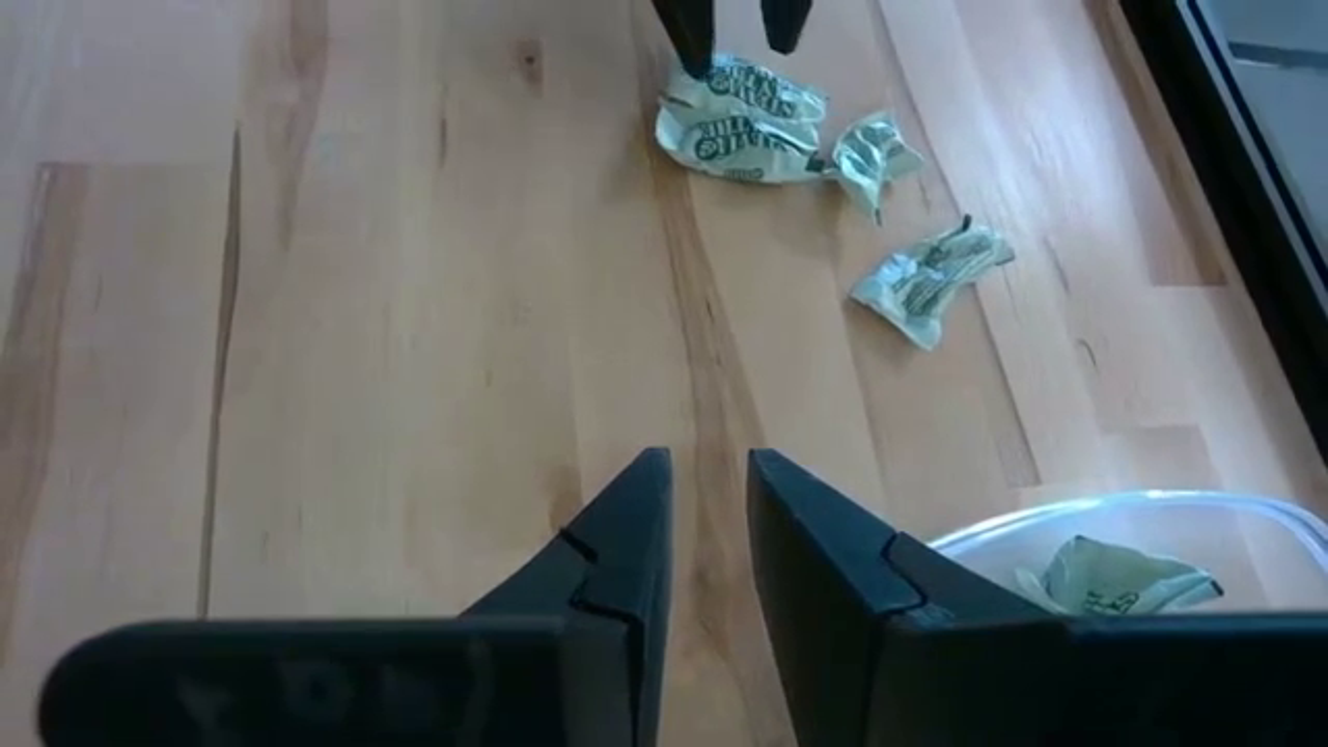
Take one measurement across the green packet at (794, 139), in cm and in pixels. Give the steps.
Actual size ≈ 8.6 cm
Endpoints: (665, 97), (901, 175)
Size in the image = sqrt((901 - 665)^2 + (175 - 97)^2) = 249 px
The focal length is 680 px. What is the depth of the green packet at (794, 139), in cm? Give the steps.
Depth = focal length * actual size / size in the image = 680 * 8.6 / 249 = 23.5 cm
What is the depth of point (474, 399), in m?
0.177
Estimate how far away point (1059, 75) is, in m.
0.283
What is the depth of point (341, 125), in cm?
19.5
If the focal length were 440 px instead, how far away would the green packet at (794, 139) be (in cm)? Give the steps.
Depth = focal length * actual size / size in the image = 440 * 8.6 / 249 = 15.2 cm
